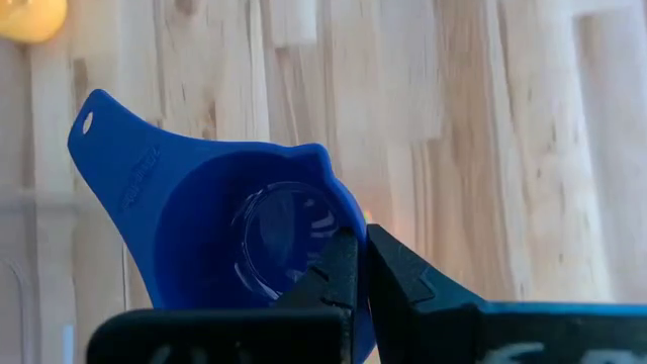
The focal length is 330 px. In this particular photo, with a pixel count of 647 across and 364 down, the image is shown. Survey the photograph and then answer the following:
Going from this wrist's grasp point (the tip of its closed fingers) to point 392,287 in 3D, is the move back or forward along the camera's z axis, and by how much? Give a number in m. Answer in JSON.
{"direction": "back", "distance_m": 0.040}

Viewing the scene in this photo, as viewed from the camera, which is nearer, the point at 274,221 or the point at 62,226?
the point at 274,221

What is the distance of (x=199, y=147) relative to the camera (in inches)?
4.27

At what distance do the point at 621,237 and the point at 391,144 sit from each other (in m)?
0.164

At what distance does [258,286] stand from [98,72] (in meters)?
0.271

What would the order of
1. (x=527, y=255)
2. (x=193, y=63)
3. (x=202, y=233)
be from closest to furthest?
(x=202, y=233) < (x=527, y=255) < (x=193, y=63)

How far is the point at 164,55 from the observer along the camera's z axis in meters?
0.276

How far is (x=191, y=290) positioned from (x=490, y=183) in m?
0.202

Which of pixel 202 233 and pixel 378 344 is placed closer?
pixel 378 344

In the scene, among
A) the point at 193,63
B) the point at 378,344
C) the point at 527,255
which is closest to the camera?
the point at 378,344

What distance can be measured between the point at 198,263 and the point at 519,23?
258 mm

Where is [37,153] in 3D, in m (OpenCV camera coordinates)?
(-0.264, -0.027, 0.292)

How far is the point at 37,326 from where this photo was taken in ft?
0.924

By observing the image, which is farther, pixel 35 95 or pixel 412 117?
pixel 35 95

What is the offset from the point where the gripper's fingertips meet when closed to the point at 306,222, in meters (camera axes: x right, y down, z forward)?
(-0.020, -0.003, 0.022)

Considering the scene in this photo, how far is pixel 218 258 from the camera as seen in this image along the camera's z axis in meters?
0.133

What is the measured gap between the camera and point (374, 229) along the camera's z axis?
101mm

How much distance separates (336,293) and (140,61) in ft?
0.987

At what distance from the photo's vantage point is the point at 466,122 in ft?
0.768

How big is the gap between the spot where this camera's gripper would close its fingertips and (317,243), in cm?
2.6

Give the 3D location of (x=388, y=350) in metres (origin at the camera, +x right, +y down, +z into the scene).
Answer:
(0.013, 0.038, 0.073)

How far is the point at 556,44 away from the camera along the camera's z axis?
22.6cm

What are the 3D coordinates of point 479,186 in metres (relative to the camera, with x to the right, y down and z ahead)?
(0.106, 0.002, 0.231)

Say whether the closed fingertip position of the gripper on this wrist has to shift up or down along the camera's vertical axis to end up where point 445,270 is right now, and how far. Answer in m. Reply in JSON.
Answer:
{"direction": "down", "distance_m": 0.044}

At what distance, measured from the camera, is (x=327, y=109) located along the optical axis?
251 mm

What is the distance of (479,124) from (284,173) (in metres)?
0.171

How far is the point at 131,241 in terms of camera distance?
113 mm
